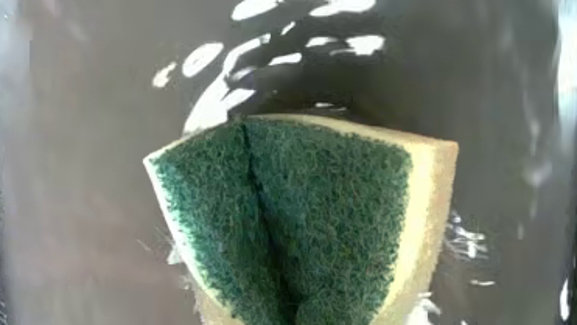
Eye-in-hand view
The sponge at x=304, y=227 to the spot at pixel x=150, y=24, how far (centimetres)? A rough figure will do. around 8 centimetres
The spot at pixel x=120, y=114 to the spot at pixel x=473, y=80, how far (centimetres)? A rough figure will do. around 10 centimetres
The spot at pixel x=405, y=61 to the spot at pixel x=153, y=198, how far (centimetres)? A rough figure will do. around 8 centimetres
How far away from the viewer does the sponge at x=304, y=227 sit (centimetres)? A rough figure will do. around 9 centimetres
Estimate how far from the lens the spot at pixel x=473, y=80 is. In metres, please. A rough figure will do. around 0.13 metres
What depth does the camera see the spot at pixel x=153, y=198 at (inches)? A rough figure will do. around 6 inches
